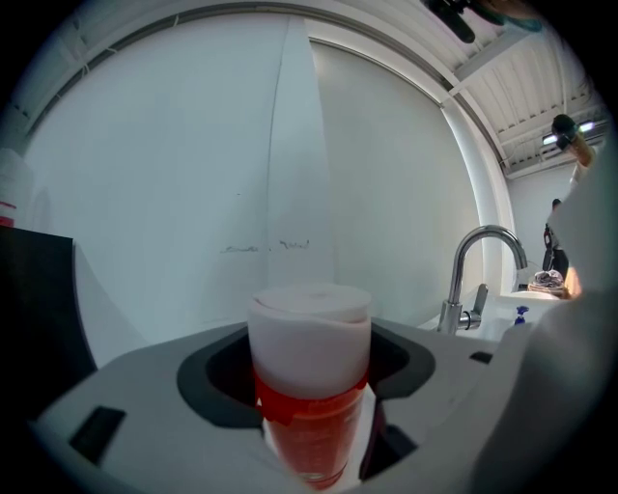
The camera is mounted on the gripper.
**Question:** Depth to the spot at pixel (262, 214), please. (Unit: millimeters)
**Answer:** The spot at pixel (262, 214) sits 189 millimeters from the camera.

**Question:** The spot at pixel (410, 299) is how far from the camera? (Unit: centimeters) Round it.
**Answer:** The spot at pixel (410, 299) appears at a camera distance of 45 centimeters.

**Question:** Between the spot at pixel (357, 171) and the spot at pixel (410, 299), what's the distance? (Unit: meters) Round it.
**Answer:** A string stretched from the spot at pixel (357, 171) to the spot at pixel (410, 299) would measure 0.49 meters.

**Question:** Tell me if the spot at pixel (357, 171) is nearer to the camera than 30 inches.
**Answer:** Yep

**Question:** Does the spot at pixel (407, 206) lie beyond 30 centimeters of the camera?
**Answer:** Yep

